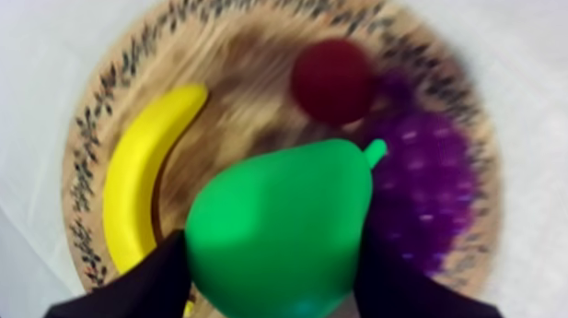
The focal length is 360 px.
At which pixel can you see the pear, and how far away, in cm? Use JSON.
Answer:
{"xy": [279, 228], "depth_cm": 10.6}

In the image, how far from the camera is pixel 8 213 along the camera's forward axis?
259mm

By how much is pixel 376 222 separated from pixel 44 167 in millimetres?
259

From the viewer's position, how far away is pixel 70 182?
0.773ft

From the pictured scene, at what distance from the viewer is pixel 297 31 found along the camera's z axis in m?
0.214

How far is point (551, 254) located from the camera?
19.4 centimetres

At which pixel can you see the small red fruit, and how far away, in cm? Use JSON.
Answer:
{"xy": [333, 78], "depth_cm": 17.5}

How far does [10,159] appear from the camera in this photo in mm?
257

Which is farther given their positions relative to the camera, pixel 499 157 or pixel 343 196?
pixel 499 157

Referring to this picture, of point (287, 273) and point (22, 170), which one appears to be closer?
point (287, 273)

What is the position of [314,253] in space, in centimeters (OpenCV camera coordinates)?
(0.9, 2.9, 10.6)

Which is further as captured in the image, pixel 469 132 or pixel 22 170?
pixel 22 170

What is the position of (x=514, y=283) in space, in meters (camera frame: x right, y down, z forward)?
(0.158, 0.085, 0.198)

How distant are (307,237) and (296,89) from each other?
0.334 ft

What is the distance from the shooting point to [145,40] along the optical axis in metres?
0.224

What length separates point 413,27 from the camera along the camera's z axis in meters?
0.197

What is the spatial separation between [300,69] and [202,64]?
75mm

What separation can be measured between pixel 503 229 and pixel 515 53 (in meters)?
0.117

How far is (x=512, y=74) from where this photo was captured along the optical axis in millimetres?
197
